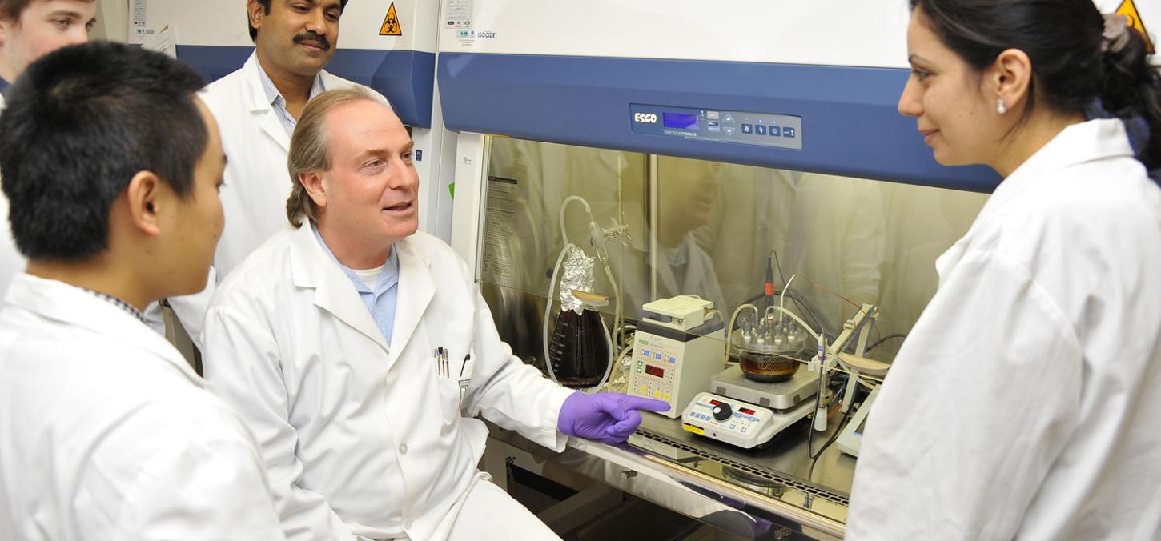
- Check whether the distance from the camera to the purple nitrile glove is below 5 meters. Write 1 for yes and 0 for no.
- 1
- Distance of the erlenmeyer flask at <578, 348> relative to the purple nitrile glove at <604, 416>? Round it.
- I get 0.3 meters.
- Check which of the white lab coat at <252, 160> and point <664, 85> is farther from the camera.
- That's the white lab coat at <252, 160>.
- Need depth of the erlenmeyer flask from the camera. Round it.
- That's 2.5 meters.
- Need depth of the white laboratory equipment at <738, 419> from the camera. Round it.
- It's 2.2 meters away.
- At what distance from the camera does point <577, 102> appear? Round it.
- It's roughly 2.3 meters from the lens.
- From this vantage point, how far off is point <799, 75>? Round it.
- About 2.0 meters from the camera.
- From where this photo was taken, how far away is point <861, 349>? Round it.
- Close to 2.2 meters.
